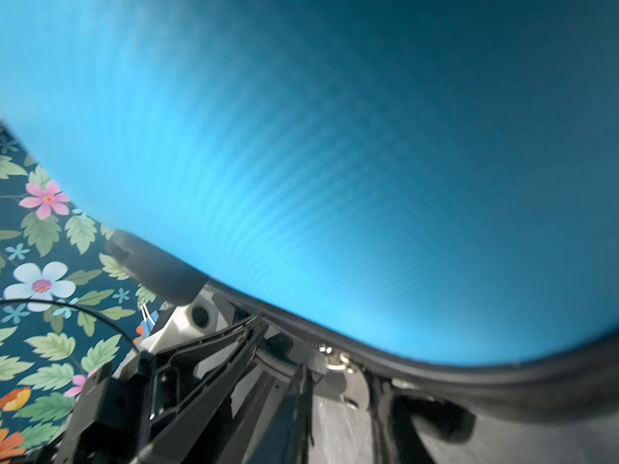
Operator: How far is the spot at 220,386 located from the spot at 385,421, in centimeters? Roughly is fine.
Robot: 13 cm
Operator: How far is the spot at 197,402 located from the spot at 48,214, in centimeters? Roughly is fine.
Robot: 62 cm
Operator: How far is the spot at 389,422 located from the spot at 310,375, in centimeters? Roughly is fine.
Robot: 3 cm
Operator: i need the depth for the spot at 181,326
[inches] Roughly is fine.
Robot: 10 in
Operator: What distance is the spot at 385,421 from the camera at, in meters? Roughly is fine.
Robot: 0.07 m
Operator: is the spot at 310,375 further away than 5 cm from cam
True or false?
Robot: True
